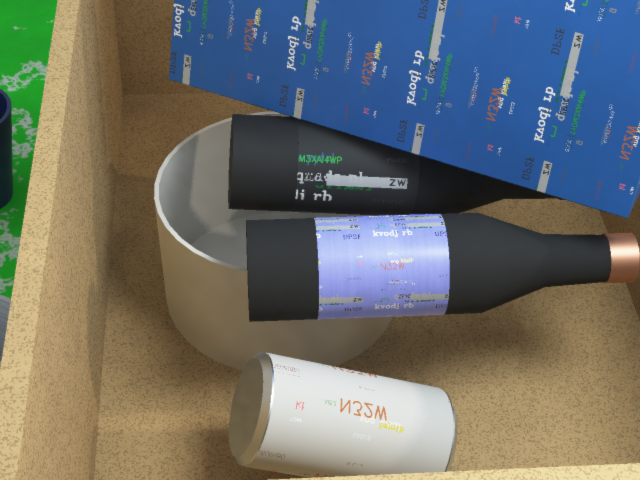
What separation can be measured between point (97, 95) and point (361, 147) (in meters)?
0.20

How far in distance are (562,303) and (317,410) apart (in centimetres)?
26.4

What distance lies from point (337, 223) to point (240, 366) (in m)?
0.16

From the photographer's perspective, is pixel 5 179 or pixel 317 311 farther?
pixel 5 179

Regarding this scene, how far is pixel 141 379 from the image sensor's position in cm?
82.6

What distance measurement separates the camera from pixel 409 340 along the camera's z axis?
859mm

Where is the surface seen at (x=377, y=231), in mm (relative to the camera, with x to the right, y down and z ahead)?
(33, -5, 719)

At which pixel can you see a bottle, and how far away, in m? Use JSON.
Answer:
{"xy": [346, 174], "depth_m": 0.764}

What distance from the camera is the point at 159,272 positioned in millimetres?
903

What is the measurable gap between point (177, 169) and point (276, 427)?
0.800ft

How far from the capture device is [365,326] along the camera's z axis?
833mm

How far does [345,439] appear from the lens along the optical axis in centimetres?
70.2

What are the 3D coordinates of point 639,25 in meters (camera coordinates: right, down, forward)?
(0.169, -0.113, 0.660)

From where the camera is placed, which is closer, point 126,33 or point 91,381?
point 91,381

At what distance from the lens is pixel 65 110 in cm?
68.5

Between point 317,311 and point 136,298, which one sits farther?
point 136,298

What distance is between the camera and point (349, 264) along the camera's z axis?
71.0 centimetres

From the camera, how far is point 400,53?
0.72m
